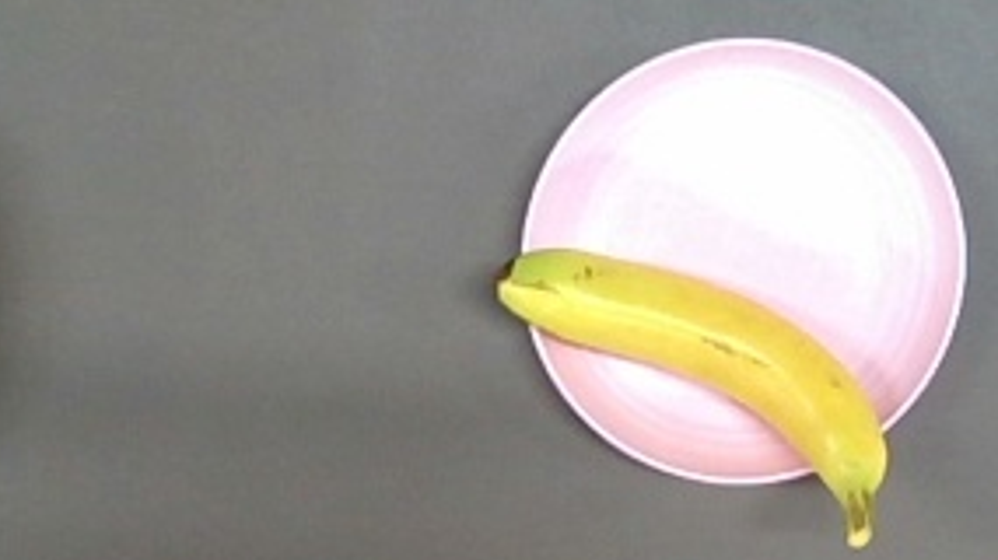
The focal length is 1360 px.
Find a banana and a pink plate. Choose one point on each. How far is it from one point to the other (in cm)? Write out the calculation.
Banana: at (625, 306), depth ≈ 58.0 cm
Pink plate: at (754, 166), depth ≈ 61.3 cm
Offset across the image ≈ 8.9 cm
Depth offset = 61.3 - 58.0 = 3.3 cm
Total distance = sqrt(offset across the image^2 + depth offset^2) = sqrt(8.9^2 + 3.3^2) = 9.5 cm
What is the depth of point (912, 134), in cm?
59.8
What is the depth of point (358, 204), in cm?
62.5
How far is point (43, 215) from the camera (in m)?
0.628
